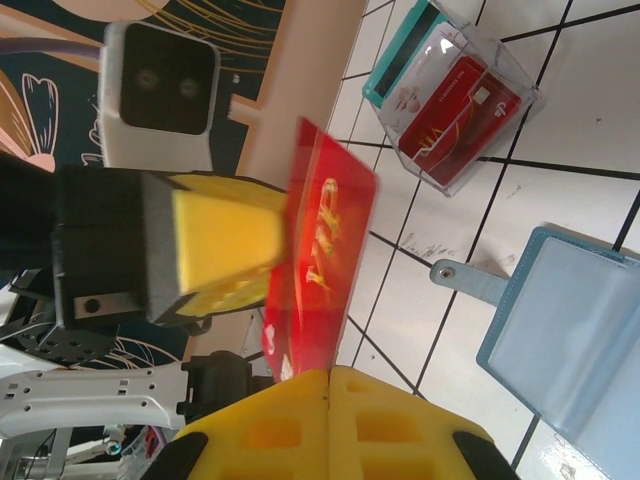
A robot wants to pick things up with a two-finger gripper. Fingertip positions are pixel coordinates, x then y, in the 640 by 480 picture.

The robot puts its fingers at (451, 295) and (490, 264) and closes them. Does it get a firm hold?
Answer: No

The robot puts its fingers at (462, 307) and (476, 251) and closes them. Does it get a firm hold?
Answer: Yes

